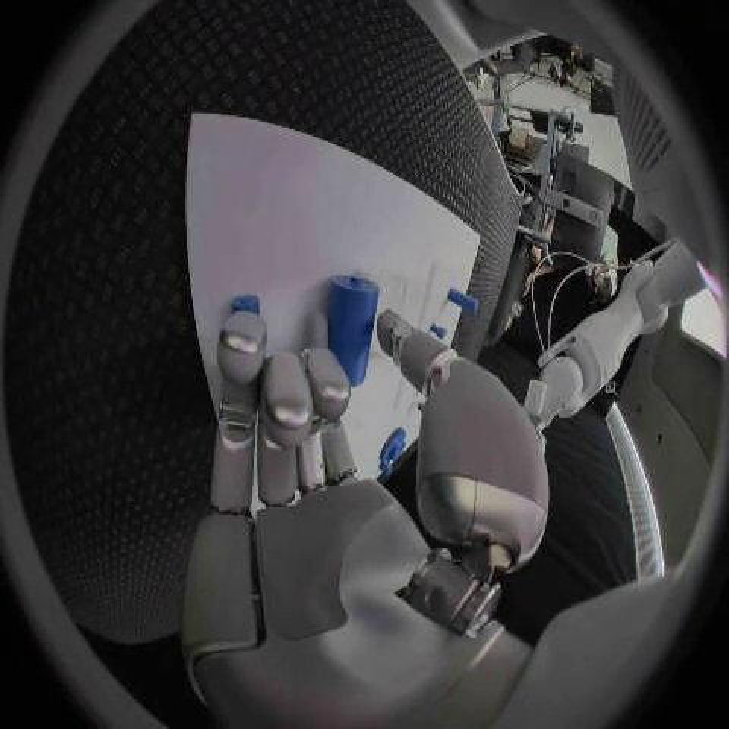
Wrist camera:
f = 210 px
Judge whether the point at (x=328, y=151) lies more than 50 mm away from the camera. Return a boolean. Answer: True
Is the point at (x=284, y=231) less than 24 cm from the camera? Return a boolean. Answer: True
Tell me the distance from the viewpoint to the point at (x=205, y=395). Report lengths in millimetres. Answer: 107 mm.
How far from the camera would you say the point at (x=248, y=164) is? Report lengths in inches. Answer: 2.8 in.
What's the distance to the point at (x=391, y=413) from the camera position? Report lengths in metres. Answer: 0.292 m.
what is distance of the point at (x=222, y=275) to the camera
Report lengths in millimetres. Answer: 86 mm.
